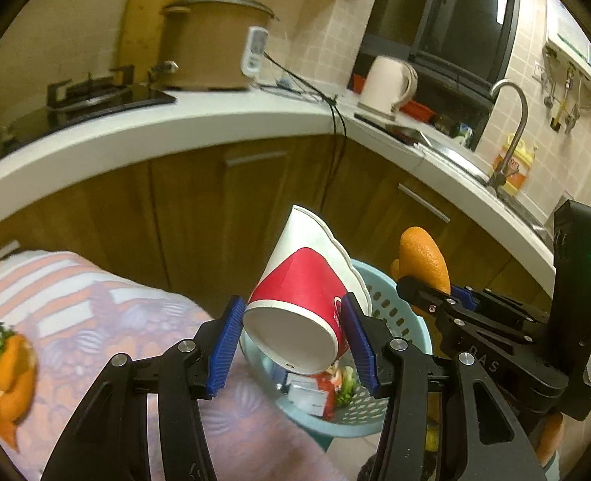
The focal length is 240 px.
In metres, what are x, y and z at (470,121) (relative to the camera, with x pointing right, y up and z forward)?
(0.753, 0.512, 0.716)

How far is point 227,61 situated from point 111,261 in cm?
44.6

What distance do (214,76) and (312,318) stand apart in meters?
0.514

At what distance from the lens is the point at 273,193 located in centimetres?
54.0

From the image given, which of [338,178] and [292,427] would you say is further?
[338,178]

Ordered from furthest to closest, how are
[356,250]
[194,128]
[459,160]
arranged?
[459,160] > [356,250] > [194,128]

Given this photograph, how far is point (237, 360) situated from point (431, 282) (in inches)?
6.82

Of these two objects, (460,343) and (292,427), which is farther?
(292,427)

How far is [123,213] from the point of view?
0.285 metres

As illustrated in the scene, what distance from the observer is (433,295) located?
0.465ft

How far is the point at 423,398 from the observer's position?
4.8 centimetres

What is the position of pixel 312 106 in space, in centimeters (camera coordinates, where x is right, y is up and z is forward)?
(4.0, 31.0, 48.6)

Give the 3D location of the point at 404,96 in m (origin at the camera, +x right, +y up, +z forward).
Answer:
(0.380, 0.500, 0.650)

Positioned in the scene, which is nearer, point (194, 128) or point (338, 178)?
point (194, 128)

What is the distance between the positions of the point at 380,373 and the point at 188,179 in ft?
1.220

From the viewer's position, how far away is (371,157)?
518 mm

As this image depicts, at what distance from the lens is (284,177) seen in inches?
20.83

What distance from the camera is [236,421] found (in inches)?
5.48

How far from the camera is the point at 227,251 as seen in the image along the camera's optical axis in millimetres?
546

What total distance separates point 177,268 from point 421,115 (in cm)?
106.1

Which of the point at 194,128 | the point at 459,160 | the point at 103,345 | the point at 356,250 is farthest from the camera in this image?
the point at 459,160

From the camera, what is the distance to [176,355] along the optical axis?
6.6 cm

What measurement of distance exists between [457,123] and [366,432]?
1.107 meters
